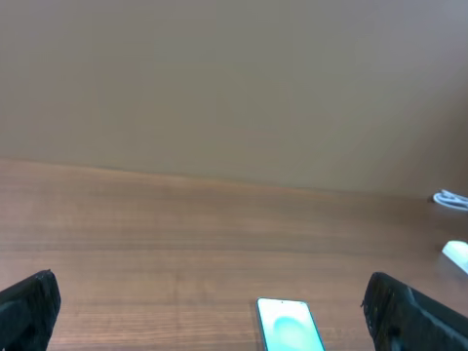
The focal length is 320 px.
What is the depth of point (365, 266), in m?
0.52
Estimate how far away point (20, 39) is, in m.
0.50
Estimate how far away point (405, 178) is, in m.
0.79
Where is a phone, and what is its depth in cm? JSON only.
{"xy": [291, 332], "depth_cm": 36.5}
